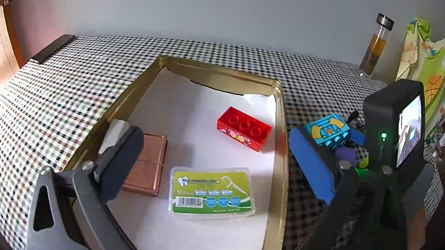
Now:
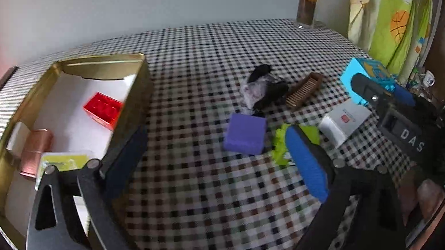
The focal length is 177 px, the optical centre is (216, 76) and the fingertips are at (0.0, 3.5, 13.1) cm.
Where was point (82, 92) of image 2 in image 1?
[195, 98]
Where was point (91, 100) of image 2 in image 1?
[225, 113]
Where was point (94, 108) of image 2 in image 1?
[231, 123]
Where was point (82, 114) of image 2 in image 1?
[205, 124]
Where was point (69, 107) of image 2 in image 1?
[180, 112]
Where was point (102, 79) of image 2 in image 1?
[216, 89]
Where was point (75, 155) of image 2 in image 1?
[227, 172]
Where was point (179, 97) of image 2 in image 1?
[295, 124]
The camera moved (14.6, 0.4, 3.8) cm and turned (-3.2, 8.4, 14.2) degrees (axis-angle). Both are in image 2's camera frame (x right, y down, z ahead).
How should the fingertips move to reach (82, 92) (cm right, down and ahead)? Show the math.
Match in image 1: (195, 98)
Lens distortion: too large to triangulate
Depth by eye ≈ 21.4 cm
Right of the camera ≈ -20.6 cm
Down from the camera ≈ 2.5 cm
From the fingertips = (right, down, depth) - fingertips = (-20.6, 2.5, 21.4) - (0.0, 3.5, 13.1) = (-20.6, -1.0, 8.3) cm
Between the fingers? no
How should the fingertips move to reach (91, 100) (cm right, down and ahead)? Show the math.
Match in image 1: (225, 113)
Lens distortion: too large to triangulate
Depth by eye ≈ 17.8 cm
Right of the camera ≈ -15.5 cm
Down from the camera ≈ 3.0 cm
From the fingertips = (right, down, depth) - fingertips = (-15.5, 3.0, 17.8) - (0.0, 3.5, 13.1) = (-15.5, -0.5, 4.7) cm
Between the fingers? no
